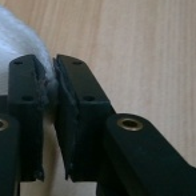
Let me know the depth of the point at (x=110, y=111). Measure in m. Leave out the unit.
0.082
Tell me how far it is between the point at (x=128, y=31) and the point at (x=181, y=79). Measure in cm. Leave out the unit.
3.3
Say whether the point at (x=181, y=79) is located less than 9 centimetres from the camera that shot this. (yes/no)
No
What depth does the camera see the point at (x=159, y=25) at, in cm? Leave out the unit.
15.1
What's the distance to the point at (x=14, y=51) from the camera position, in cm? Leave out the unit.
9.5
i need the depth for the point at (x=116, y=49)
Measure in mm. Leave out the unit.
139
